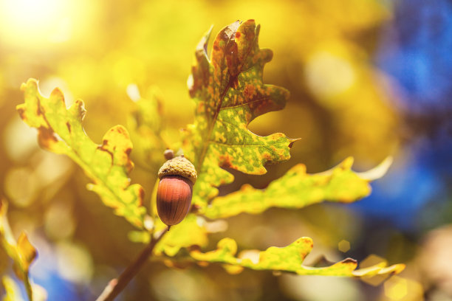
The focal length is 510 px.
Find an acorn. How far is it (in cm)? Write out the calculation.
Location: (175, 189)
Endpoints: (168, 229), (180, 156)
Apparent size = √((180 - 168)² + (229 - 156)²) = 74 px
Real size ≈ 2.7 cm
Depth = focal length · real size / apparent size = 510 · 2.7 / 74 = 18.6 cm
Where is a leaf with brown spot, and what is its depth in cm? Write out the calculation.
Location: (289, 260)
Endpoints: (190, 252), (401, 270)
Apparent size = √((401 - 190)² + (270 - 252)²) = 212 px
Real size ≈ 8.3 cm
Depth = focal length · real size / apparent size = 510 · 8.3 / 212 = 20.0 cm
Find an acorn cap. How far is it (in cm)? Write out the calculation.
Location: (179, 169)
Endpoints: (161, 167), (196, 171)
Apparent size = √((196 - 161)² + (171 - 167)²) = 35 px
Real size ≈ 1.3 cm
Depth = focal length · real size / apparent size = 510 · 1.3 / 35 = 18.9 cm
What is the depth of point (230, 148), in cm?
19.2
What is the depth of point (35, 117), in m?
0.194
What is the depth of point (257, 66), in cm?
18.3
